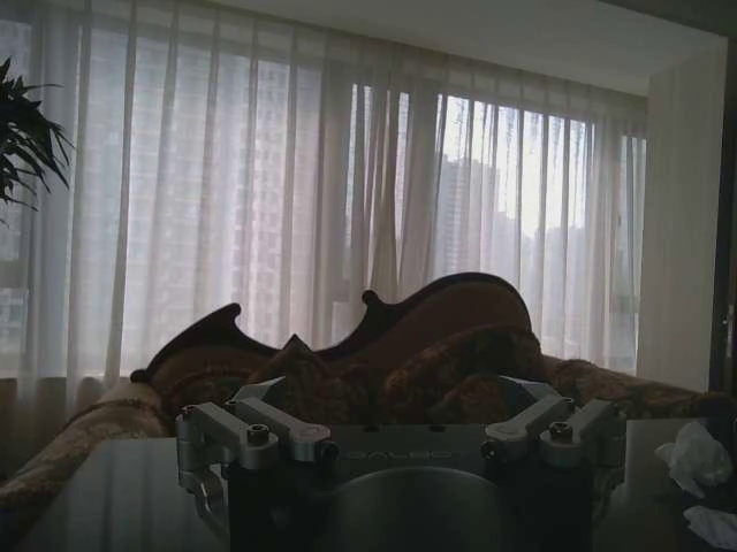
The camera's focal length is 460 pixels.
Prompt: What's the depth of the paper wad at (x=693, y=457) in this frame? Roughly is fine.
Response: 48 cm.

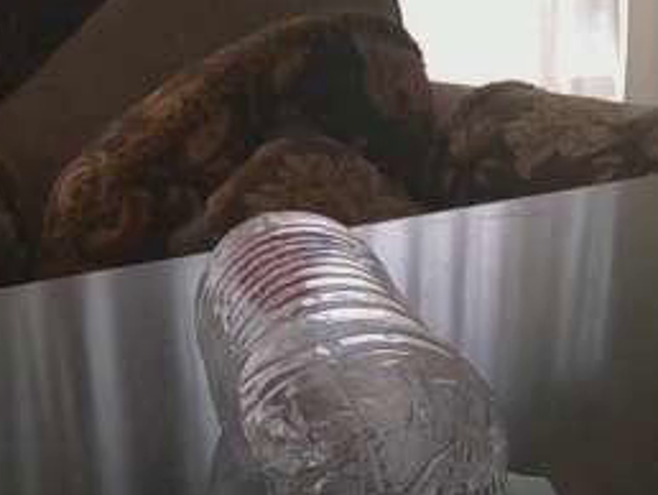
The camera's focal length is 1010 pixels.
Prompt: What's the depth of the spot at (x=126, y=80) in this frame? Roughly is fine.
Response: 165 cm.

